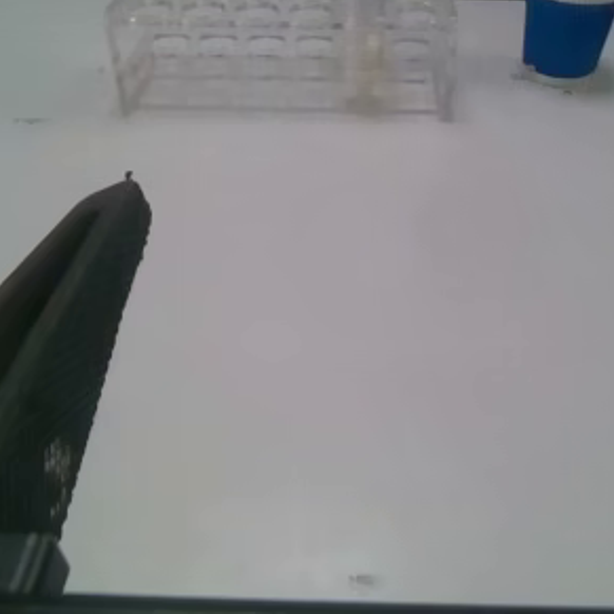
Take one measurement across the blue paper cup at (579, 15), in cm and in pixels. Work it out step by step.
True size: about 6.3 cm
Edges: (525, 13), (611, 17)
Size in the image = sqrt((611 - 525)^2 + (17 - 13)^2) = 86 px
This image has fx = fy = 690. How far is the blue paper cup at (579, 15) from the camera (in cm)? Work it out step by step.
Depth = focal length * true size / size in the image = 690 * 6.3 / 86 = 50.5 cm
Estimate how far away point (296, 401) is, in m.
0.301
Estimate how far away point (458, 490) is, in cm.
27.0
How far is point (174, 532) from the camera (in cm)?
25.5
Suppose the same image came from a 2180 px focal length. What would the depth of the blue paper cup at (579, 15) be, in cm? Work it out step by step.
Depth = focal length * true size / size in the image = 2180 * 6.3 / 86 = 159.7 cm
